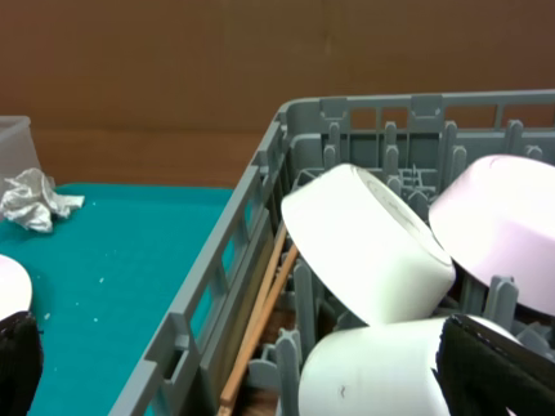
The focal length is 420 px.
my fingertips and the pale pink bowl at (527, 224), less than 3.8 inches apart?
No
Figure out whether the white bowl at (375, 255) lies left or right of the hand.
right
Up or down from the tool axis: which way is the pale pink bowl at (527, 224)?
down
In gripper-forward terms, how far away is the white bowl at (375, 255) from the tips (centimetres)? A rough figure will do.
12
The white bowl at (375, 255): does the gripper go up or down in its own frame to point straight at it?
down
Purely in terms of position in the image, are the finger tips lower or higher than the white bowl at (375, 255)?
Lower
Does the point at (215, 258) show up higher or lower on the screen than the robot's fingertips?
Higher
